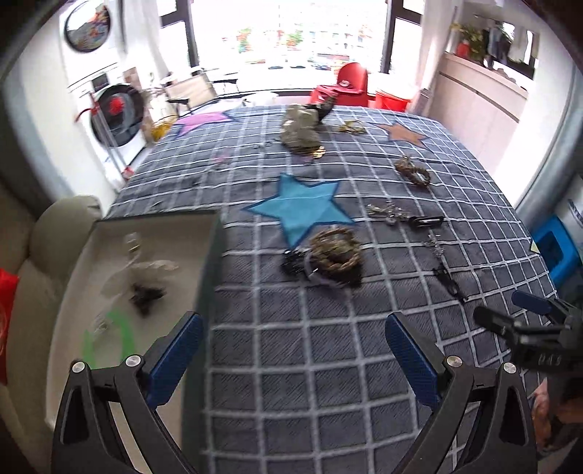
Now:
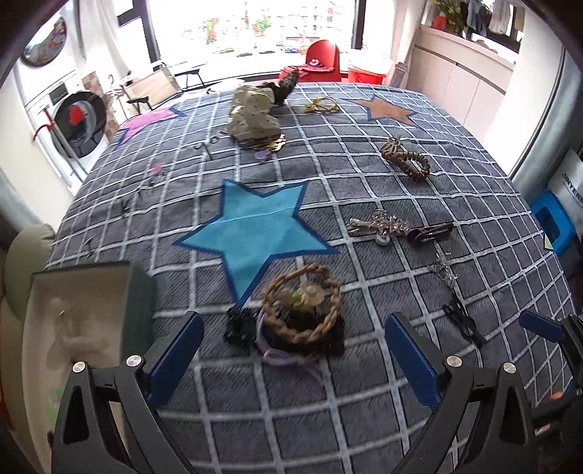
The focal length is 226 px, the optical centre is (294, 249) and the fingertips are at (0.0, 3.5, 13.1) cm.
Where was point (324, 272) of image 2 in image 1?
[350, 234]
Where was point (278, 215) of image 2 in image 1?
[320, 199]
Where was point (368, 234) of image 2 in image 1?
[381, 217]
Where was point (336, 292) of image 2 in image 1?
[357, 246]
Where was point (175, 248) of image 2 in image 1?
[243, 212]
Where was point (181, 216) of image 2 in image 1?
[246, 192]
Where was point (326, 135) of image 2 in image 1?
[355, 150]
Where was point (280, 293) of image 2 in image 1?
[321, 242]
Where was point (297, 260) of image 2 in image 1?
[332, 226]
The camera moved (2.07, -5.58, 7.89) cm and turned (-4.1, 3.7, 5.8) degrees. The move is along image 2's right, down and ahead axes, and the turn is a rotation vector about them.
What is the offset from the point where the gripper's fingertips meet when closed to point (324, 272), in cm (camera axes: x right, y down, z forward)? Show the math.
Match in image 1: (350, 234)
Lens distortion: small
With the camera's turn undone = (350, 234) rotated by (4.1, -3.7, -5.8) degrees = (333, 213)
Parallax in y = 213 - 272 = -59 px
Pixels from centre = 213 - 249 = -36 px
Depth = (focal length * move down - pixels from centre * move ahead) / parallax = (226 * (-5.58) - (-36) * 7.89) / (-59) = (-1261.08 - (-284.04)) / (-59) = -977.04 / (-59) = 16.6 cm
Right of the camera = (x - centre x) * depth / focal length = (324 - 294) * 16.6 / 226 = 2.2 cm
Down from the camera = (y - centre y) * depth / focal length = (272 - 249) * 16.6 / 226 = 1.7 cm
From the fingertips = (right, down, depth) - fingertips = (2.2, 1.7, 16.6) - (0.0, 3.5, 13.1) = (2.2, -1.8, 3.5) cm
Between the fingers? no
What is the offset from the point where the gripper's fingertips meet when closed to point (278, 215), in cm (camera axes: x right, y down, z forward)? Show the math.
Match in image 1: (320, 199)
Lens distortion: small
With the camera's turn undone = (320, 199) rotated by (4.1, -3.7, -5.8) degrees = (300, 180)
Parallax in y = 180 - 215 = -35 px
Pixels from centre = 180 - 249 = -69 px
Depth = (focal length * move down - pixels from centre * move ahead) / parallax = (226 * (-5.58) - (-69) * 7.89) / (-35) = (-1261.08 - (-544.41)) / (-35) = -716.67 / (-35) = 20.5 cm
Right of the camera = (x - centre x) * depth / focal length = (278 - 294) * 20.5 / 226 = -1.5 cm
Down from the camera = (y - centre y) * depth / focal length = (215 - 249) * 20.5 / 226 = -3.1 cm
From the fingertips = (right, down, depth) - fingertips = (-1.5, -3.1, 20.5) - (0.0, 3.5, 13.1) = (-1.5, -6.6, 7.4) cm
Between the fingers? no
